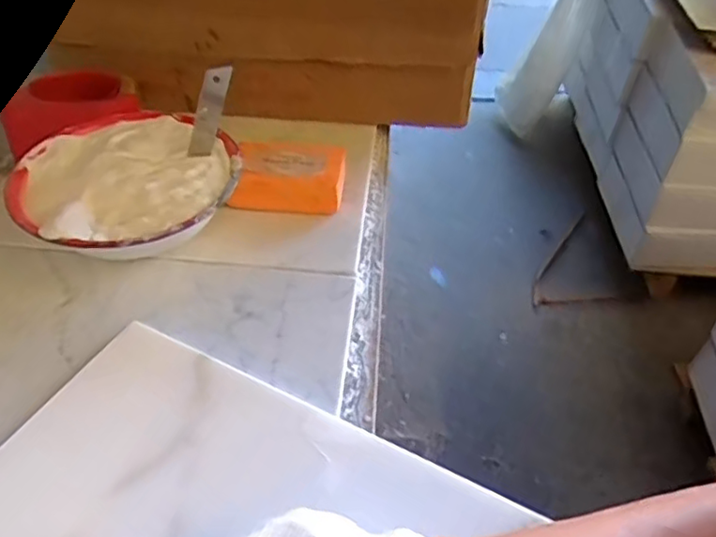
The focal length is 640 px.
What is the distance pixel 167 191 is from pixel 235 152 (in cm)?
6.9

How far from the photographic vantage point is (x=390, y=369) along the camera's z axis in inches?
52.79

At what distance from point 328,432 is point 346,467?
0.95 inches

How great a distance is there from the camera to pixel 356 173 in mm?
580

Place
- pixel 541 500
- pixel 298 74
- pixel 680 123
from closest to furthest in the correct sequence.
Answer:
pixel 298 74 < pixel 541 500 < pixel 680 123

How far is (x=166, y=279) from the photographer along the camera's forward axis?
0.48 m

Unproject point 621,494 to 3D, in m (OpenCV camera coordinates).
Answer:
(0.427, 0.366, 1.035)

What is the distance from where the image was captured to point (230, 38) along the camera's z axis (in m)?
0.60

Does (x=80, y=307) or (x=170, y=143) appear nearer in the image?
(x=80, y=307)

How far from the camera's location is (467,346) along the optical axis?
143.4 centimetres

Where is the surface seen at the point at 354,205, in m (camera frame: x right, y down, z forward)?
(-0.003, -0.054, 0.547)

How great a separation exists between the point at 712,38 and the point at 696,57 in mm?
49

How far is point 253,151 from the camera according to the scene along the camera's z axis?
54.4 centimetres

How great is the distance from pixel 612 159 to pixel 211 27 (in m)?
1.27

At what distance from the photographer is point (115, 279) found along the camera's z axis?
0.48 meters

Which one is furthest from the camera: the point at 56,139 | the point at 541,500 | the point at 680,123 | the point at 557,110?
the point at 557,110

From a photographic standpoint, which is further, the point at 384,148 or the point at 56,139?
the point at 384,148

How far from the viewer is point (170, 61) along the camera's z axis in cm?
61.5

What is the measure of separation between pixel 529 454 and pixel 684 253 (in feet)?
1.94

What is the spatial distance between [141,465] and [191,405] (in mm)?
45

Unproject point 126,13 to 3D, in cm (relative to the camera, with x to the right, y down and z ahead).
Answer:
(-21.6, -23.7, 59.4)

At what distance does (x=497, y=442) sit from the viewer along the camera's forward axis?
118.5 centimetres

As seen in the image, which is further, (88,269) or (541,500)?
(541,500)
